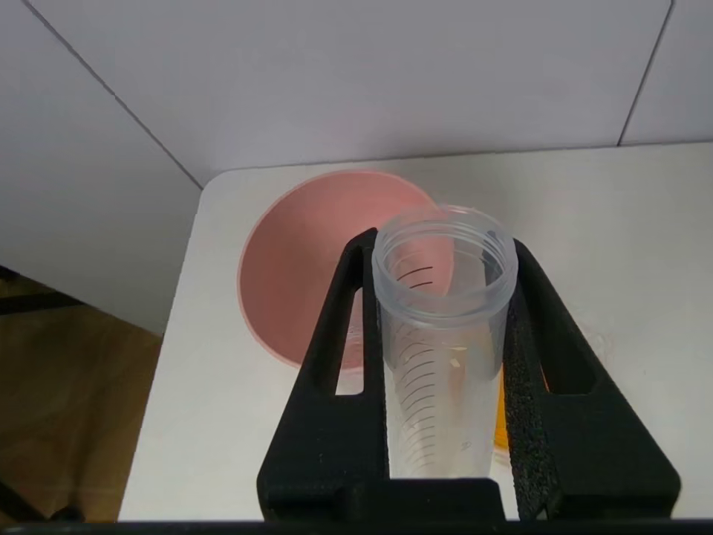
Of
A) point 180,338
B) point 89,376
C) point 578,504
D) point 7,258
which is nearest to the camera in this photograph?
point 578,504

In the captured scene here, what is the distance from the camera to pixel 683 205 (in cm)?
36.0

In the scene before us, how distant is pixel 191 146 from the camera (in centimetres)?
44.9

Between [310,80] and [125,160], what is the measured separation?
21.8cm

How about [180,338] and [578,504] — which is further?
[180,338]

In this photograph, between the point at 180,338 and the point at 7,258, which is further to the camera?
the point at 7,258

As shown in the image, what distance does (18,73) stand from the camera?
375 mm

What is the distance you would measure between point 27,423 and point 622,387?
1551 mm

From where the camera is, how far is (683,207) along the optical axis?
1.178 feet

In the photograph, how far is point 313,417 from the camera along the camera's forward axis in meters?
0.076

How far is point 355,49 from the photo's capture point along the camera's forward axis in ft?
1.085

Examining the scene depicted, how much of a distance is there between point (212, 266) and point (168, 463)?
0.167 metres

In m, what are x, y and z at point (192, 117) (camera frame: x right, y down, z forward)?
(-0.136, -0.126, 0.412)

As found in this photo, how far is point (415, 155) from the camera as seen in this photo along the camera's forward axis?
438mm

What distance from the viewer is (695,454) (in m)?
0.292

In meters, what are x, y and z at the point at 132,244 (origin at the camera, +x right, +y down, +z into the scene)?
(-0.291, -0.031, 0.651)

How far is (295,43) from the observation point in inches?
13.01

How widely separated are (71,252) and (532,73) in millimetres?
639

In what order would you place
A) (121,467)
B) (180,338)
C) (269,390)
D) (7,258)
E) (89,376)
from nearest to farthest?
(269,390) → (180,338) → (7,258) → (121,467) → (89,376)

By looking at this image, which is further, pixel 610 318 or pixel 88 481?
pixel 88 481

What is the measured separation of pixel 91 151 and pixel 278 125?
0.186 metres

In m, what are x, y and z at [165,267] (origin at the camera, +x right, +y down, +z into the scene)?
(-0.276, -0.001, 0.720)

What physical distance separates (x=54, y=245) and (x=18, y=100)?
31.7 cm
